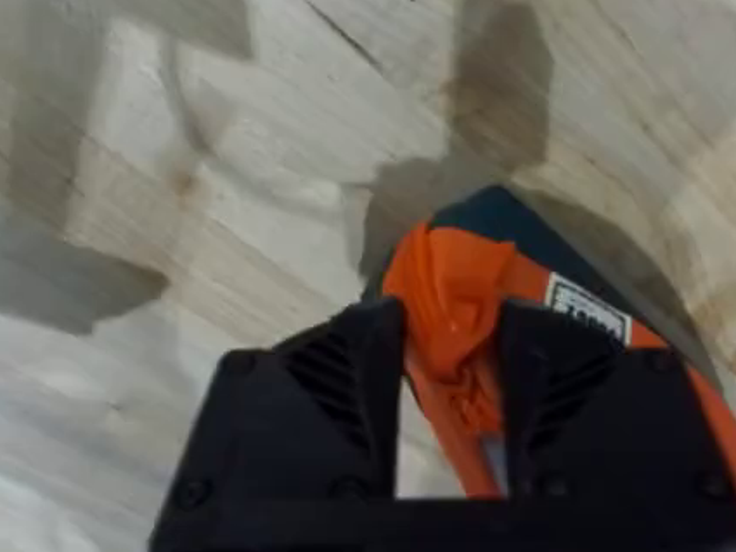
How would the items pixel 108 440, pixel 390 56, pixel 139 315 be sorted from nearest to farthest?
pixel 390 56 → pixel 139 315 → pixel 108 440

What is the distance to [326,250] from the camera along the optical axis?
26.1cm

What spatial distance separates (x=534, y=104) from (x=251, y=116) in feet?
0.332

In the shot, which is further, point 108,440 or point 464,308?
point 108,440

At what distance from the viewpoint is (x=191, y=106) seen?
9.22 inches

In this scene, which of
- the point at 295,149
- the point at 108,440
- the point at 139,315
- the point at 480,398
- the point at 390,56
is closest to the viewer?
the point at 480,398

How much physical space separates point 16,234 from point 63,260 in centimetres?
1.9

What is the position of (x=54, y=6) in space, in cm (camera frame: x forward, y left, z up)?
(22.1, 10.2, 8.9)

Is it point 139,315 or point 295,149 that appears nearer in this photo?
point 295,149

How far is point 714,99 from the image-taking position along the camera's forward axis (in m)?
0.211

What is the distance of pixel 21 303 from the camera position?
0.291 m

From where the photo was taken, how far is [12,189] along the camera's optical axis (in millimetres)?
260

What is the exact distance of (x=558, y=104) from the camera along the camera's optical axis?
218 millimetres

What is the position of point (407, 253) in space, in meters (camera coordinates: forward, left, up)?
(0.220, -0.014, 0.008)

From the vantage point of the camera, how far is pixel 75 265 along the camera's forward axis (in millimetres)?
277

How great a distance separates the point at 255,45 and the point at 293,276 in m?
0.093

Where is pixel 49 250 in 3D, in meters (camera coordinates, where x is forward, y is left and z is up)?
(0.274, 0.128, 0.011)

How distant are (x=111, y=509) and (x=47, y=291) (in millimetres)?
144

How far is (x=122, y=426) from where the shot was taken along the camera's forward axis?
0.327m

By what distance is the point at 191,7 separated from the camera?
21.6 centimetres

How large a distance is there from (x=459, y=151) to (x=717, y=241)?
111 millimetres

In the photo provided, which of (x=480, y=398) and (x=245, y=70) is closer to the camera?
(x=480, y=398)

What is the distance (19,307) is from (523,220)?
0.712ft
